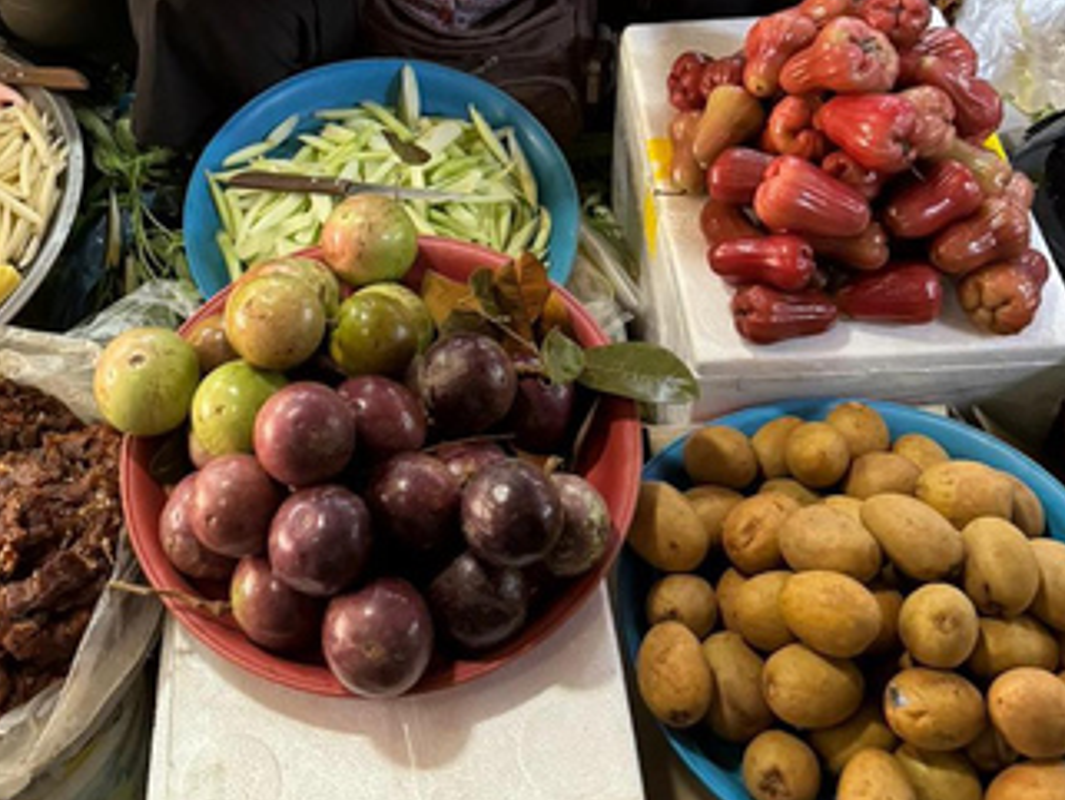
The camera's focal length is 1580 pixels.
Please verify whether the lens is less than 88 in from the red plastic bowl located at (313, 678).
Yes
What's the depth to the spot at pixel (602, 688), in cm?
About 106.9 cm
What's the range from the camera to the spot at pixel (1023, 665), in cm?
About 107.0 cm
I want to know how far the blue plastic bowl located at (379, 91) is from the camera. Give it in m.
About 1.483 m
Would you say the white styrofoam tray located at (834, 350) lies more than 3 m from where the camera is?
No
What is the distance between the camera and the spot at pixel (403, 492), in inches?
About 39.7 in
